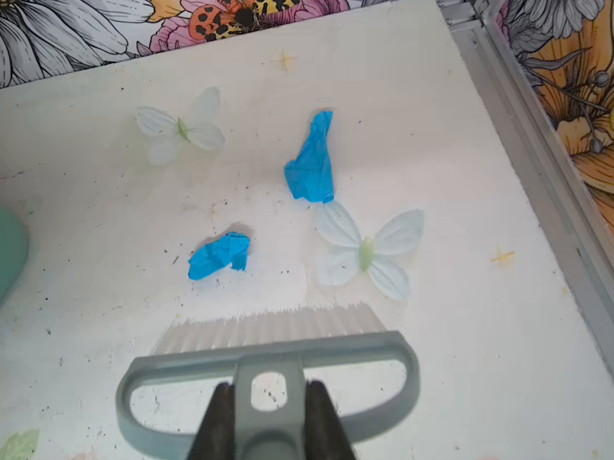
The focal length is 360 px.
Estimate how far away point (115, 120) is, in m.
0.43
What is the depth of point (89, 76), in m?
0.46
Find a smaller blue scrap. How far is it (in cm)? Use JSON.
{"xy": [221, 253], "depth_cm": 35.1}
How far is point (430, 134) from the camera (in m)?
0.39
